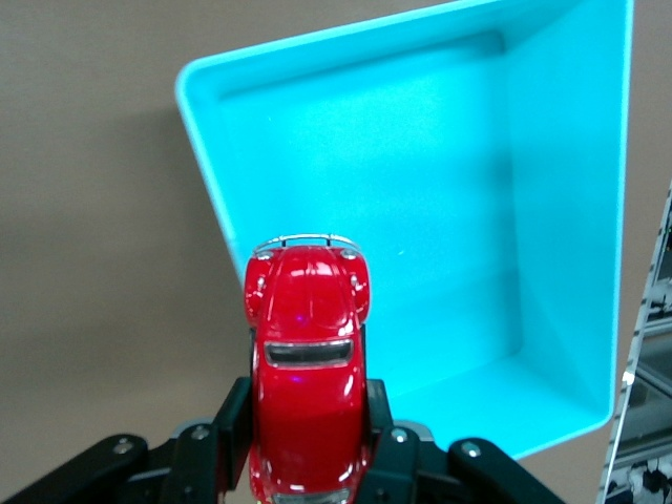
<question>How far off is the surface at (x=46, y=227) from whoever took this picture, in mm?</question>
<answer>~280 millimeters</answer>
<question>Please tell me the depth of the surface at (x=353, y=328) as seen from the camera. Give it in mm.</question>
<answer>~131 millimeters</answer>
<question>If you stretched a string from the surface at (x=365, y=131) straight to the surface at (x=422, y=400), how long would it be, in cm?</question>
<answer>~25.2 centimeters</answer>
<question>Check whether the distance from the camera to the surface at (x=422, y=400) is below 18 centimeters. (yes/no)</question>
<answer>no</answer>
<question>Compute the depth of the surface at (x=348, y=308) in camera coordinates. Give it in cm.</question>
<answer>~13.2 centimeters</answer>
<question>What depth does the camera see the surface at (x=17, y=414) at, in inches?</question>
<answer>~12.6 inches</answer>
